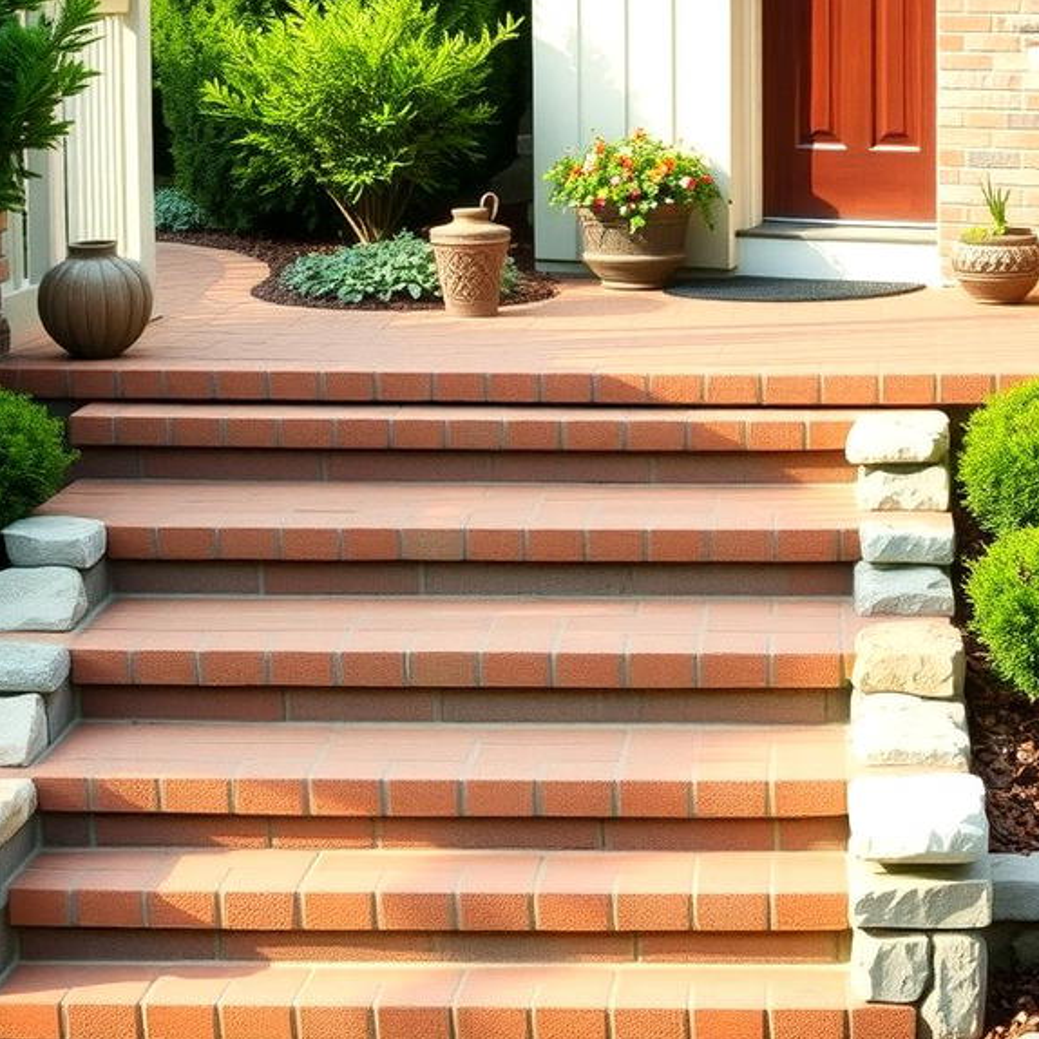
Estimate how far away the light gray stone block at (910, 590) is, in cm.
656.6
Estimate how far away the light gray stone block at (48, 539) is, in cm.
689.8
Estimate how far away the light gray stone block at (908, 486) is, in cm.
698.0
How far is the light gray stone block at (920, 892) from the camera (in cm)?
546.9
